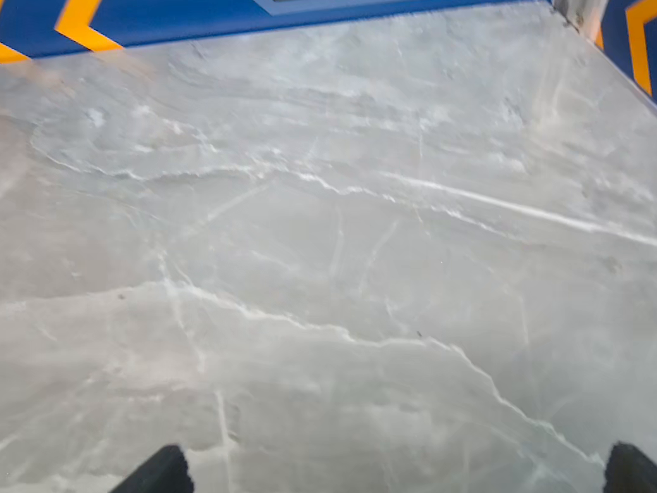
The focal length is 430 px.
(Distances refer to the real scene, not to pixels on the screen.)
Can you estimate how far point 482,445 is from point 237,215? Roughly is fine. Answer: They're about 16 cm apart.
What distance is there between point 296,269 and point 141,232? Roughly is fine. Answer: I get 9 cm.
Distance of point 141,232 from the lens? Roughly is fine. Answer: 25 cm from the camera.
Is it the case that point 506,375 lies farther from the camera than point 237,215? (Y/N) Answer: N
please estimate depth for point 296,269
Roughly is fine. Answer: 22 cm, roughly.
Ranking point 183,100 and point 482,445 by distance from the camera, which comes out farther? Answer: Point 183,100 is deeper.
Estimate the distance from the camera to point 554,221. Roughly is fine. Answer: It's about 21 cm away.
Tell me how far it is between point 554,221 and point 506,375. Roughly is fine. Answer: It's about 9 cm.
